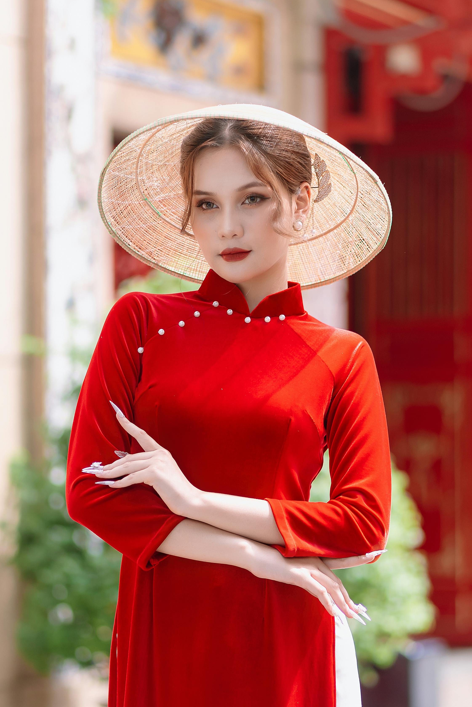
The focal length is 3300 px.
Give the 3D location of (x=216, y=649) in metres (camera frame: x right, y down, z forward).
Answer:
(-0.03, 0.47, 5.27)

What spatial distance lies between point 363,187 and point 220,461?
63 centimetres

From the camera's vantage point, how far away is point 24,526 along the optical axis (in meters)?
11.4

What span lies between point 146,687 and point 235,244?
28.8 inches

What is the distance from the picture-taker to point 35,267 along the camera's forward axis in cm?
1185

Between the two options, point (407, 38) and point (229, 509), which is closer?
point (229, 509)

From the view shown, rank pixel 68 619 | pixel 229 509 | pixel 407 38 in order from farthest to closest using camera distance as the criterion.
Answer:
pixel 407 38 > pixel 68 619 > pixel 229 509

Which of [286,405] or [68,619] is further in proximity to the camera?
[68,619]

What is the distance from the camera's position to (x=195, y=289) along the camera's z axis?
818cm

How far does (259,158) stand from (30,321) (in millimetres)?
6674

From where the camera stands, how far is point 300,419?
5331 millimetres

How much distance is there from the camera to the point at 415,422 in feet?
64.8

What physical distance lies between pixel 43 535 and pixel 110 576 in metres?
0.56

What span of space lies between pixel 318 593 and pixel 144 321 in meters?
0.59

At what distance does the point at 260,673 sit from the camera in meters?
5.27

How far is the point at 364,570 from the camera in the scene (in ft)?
39.7

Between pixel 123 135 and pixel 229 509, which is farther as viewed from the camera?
pixel 123 135

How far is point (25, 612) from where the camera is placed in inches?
453

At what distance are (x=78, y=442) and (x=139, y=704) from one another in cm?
44

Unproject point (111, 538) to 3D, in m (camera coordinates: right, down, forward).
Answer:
(-0.20, 0.30, 5.27)

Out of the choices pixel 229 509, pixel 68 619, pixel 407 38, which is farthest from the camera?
pixel 407 38

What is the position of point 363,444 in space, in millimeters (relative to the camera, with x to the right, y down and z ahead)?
(207, 148, 5357)

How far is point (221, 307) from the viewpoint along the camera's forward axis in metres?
5.49
